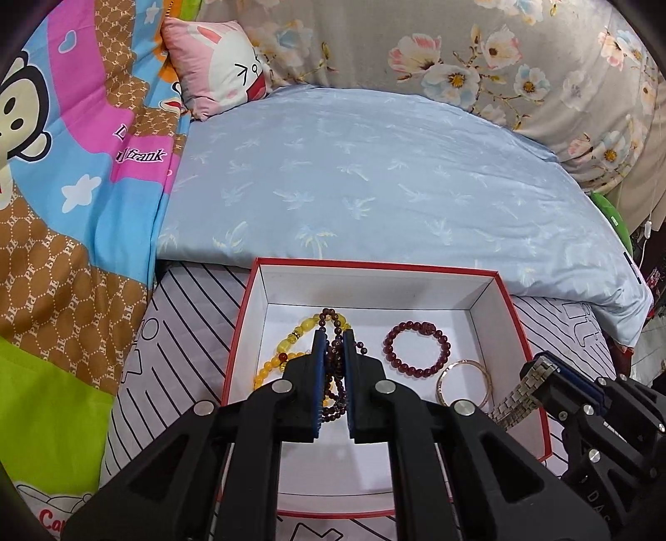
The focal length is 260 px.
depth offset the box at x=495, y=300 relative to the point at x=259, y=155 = -16 centimetres
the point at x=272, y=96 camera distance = 68 centimetres
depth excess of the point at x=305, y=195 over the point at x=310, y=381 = 23 centimetres
